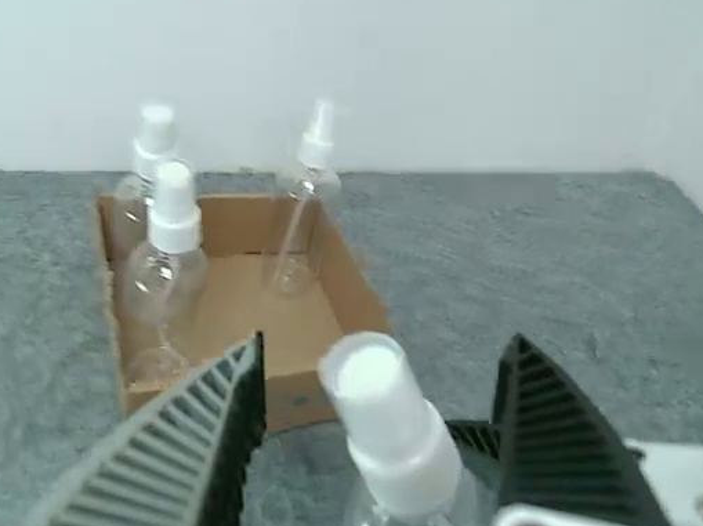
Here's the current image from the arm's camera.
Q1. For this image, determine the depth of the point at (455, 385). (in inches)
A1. That's 15.8 in.

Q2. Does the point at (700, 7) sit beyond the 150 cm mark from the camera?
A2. nope

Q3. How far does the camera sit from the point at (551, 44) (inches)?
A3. Roughly 23.6 in from the viewpoint.

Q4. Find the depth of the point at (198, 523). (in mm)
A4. Looks like 81 mm.

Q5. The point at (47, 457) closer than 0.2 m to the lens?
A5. nope

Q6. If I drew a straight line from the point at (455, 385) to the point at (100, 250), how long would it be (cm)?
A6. That's roughly 23.4 cm.

